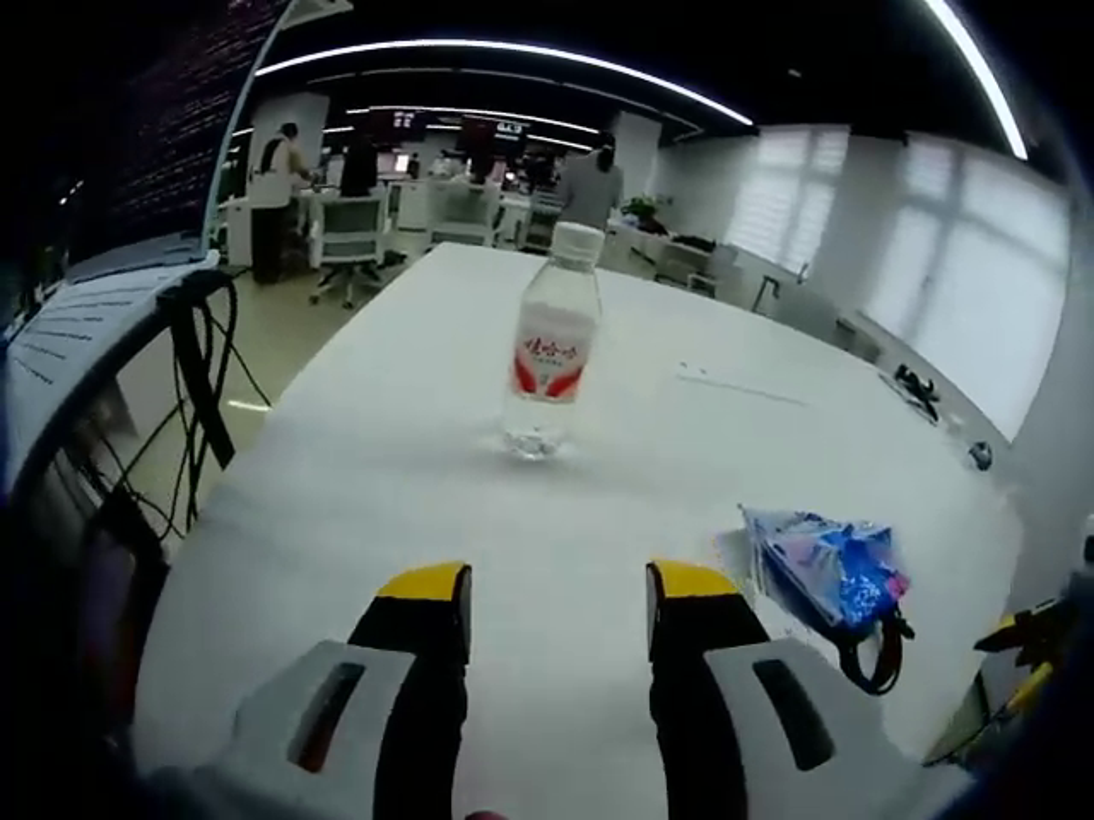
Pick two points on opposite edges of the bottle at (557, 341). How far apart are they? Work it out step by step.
Actual span ≈ 5.0 cm
Endpoints: (517, 334), (591, 348)
Span in the image = √((591 − 517)² + (348 − 334)²) = 75 px
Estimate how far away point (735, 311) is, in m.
0.986
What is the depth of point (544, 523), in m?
0.248
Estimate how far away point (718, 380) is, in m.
0.517
